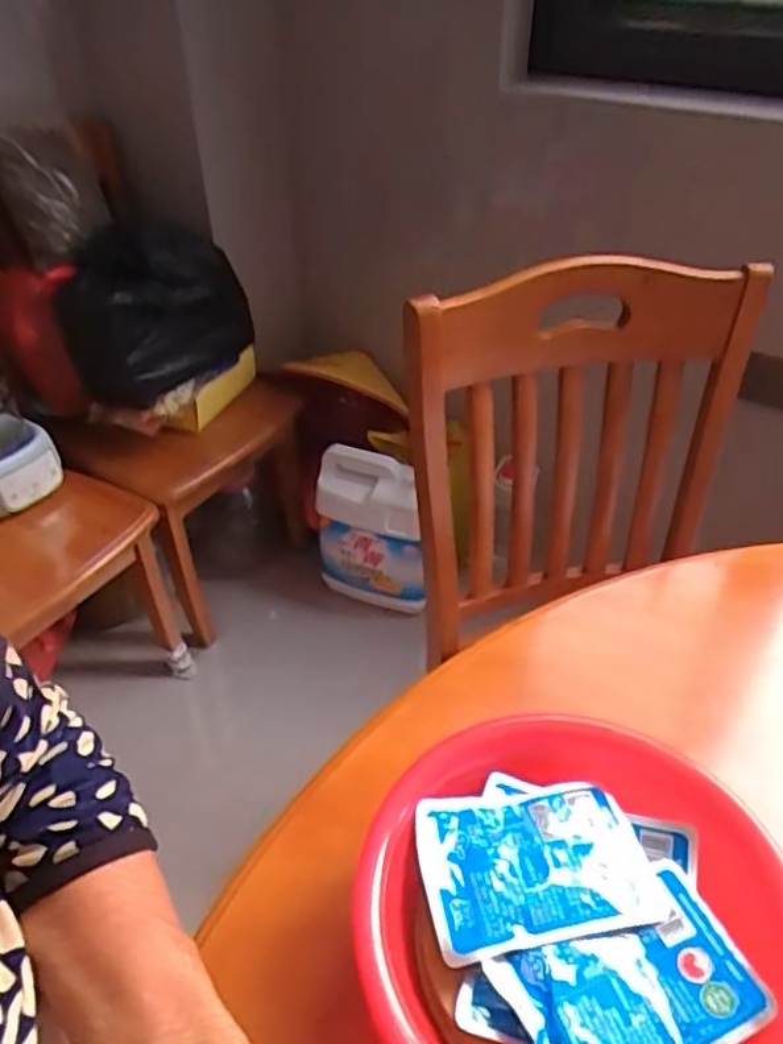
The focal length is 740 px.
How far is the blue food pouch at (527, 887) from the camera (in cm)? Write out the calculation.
Opposite edges: (424, 892), (639, 844)
True size ~ 12.7 cm
Apparent size = sqrt((639 - 424)**2 + (892 - 844)**2) = 220 px
Depth = focal length * true size / apparent size = 740 * 12.7 / 220 = 42.7 cm
